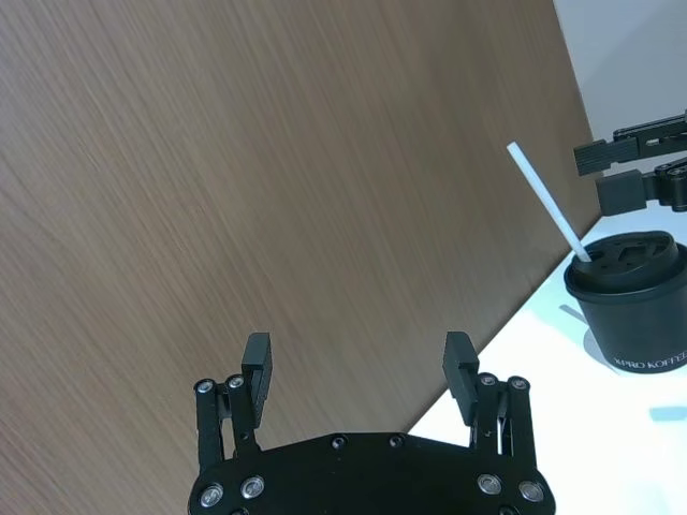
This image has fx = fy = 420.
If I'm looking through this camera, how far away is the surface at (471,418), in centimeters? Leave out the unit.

16.0

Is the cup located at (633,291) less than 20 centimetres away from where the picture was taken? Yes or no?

no

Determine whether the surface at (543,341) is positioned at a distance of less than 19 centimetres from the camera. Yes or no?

no

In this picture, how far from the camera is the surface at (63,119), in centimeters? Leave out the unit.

25.6

